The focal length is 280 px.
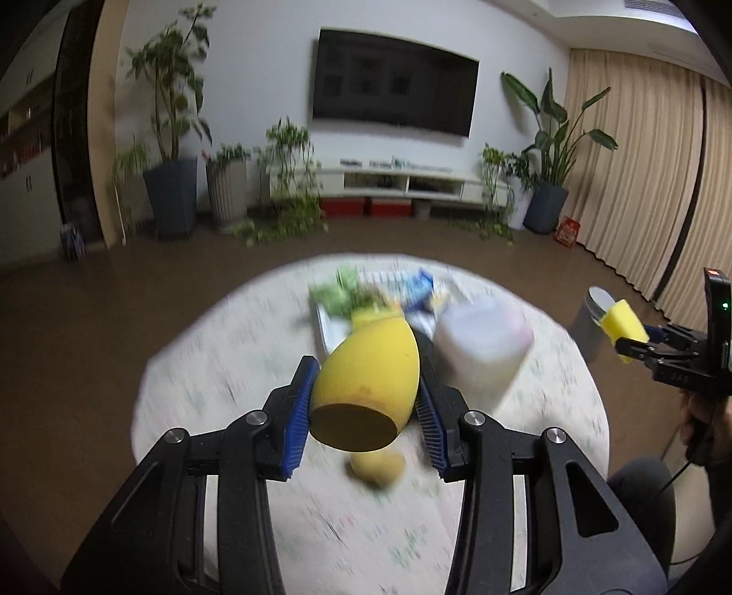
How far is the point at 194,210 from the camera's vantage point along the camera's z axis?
5.609 ft

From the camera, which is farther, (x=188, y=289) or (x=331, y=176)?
(x=331, y=176)

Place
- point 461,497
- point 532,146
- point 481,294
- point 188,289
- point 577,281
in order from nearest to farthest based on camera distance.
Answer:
point 461,497 < point 481,294 < point 188,289 < point 577,281 < point 532,146

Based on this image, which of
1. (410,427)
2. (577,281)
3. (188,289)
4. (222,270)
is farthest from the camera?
(577,281)

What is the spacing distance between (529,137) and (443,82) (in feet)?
3.71

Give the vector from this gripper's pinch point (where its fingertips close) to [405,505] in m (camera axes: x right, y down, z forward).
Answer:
(0.041, 0.178, 0.092)

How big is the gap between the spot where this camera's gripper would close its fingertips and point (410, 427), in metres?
0.22

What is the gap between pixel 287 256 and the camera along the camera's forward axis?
155.9cm

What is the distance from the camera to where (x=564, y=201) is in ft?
7.40

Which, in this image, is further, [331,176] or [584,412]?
[331,176]

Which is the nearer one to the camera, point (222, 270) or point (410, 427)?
point (410, 427)

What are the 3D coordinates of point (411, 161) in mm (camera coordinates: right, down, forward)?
(400, -1088, 2158)

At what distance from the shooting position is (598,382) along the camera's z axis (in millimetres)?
929

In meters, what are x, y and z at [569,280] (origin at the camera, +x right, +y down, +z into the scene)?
(1.516, -0.086, 1.687)

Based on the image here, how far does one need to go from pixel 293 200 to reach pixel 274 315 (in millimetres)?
1472

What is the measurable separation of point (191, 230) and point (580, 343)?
2.44 meters

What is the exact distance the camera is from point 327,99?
170.1 cm

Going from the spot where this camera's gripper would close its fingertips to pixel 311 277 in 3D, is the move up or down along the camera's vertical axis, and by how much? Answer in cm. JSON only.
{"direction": "up", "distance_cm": 6.5}

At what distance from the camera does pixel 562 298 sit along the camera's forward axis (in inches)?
58.56

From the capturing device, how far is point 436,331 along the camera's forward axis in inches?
11.44

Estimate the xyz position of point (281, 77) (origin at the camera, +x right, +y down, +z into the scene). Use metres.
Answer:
(-0.591, -1.543, 1.530)

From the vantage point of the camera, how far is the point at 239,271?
1391mm

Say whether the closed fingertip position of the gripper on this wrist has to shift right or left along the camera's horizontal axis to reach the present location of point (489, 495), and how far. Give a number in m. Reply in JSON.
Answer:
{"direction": "right", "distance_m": 0.027}

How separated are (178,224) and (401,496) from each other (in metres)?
2.00

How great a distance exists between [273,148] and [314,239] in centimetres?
68.9

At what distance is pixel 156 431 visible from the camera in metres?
0.24

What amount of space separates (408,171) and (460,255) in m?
0.73
